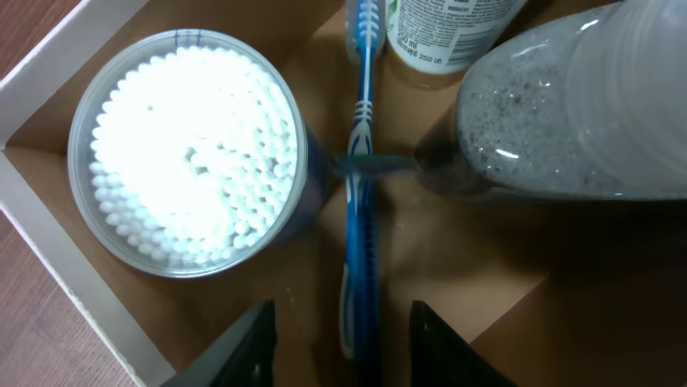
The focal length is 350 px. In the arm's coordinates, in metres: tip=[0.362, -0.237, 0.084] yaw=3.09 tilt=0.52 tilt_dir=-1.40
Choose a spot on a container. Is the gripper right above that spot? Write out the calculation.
Container: at (79, 151)
Where the gripper would land: (362, 269)
Gap right in the image ≈ -0.092 m
Gap up in the image ≈ 0.048 m
Image right, in the arm's axes = (cos(yaw), sin(yaw)) = (cos(3.09), sin(3.09)) = (-0.999, 0.052)
Image up, in the arm's axes = (-sin(yaw), cos(yaw)) = (-0.052, -0.999)
Move = gap right × image right + gap up × image up = -0.092 × (-0.999, 0.052) + 0.048 × (-0.052, -0.999) = (0.089, -0.053) m
New position = tip + move = (0.362, -0.237) + (0.089, -0.053) = (0.451, -0.290) m
Distance to move = √(0.089² + (-0.053)²) = 0.104 m
Lined up (within 0.02 m)? 0.104 ≥ 0.02, so no
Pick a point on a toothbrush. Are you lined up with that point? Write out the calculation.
Toothbrush: at (359, 310)
Where the gripper would land: (362, 269)
Gap right in the image ≈ -0.002 m
Gap up in the image ≈ -0.020 m
Image right, in the arm's axes = (cos(yaw), sin(yaw)) = (cos(3.09), sin(3.09)) = (-0.999, 0.052)
Image up, in the arm's axes = (-sin(yaw), cos(yaw)) = (-0.052, -0.999)
Move = gap right × image right + gap up × image up = -0.002 × (-0.999, 0.052) + (-0.020) × (-0.052, -0.999) = (0.003, 0.020) m
New position = tip + move = (0.362, -0.237) + (0.003, 0.020) = (0.365, -0.217) m
Distance to move = √(0.003² + 0.020²) = 0.02022 m
Lined up (within 0.02 m)? 0.02022 ≥ 0.02, so no
